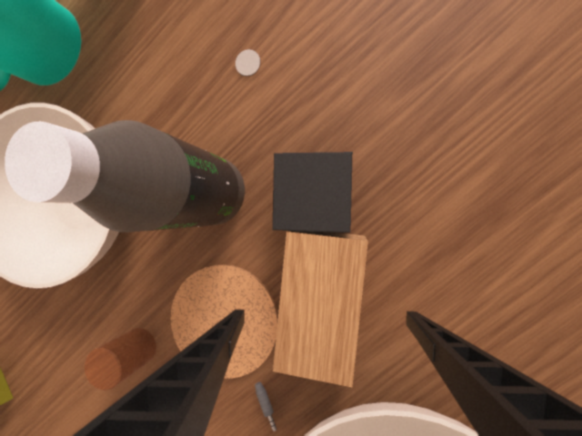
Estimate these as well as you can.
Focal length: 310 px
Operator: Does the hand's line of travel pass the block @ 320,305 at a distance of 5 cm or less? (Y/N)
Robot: Y.
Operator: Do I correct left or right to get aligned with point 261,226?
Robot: Left.
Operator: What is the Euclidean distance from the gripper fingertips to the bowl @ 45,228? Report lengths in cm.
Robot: 29.0 cm.
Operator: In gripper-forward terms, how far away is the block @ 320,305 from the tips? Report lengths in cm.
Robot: 7.0 cm.
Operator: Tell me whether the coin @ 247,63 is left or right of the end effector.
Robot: Left.
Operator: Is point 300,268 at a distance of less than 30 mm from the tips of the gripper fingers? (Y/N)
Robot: N.
